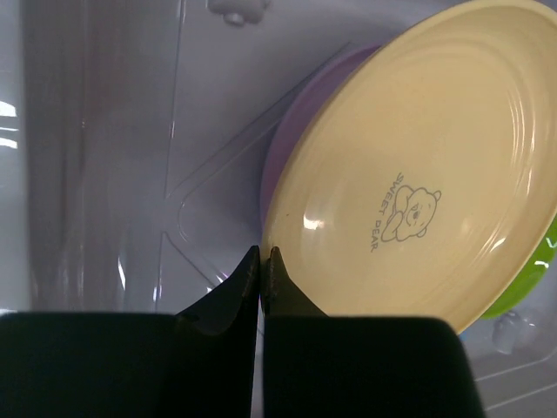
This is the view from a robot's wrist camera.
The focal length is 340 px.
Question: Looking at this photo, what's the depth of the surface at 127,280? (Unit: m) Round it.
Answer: Its depth is about 0.22 m.

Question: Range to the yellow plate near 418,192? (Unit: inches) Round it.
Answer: It's 7 in away.

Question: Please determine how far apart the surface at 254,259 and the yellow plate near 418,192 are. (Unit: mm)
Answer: About 104 mm, straight-line.

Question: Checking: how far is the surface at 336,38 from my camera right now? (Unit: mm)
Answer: Around 224 mm.

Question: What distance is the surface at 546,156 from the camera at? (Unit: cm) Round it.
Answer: Around 19 cm.

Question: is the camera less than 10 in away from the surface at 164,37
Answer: Yep.

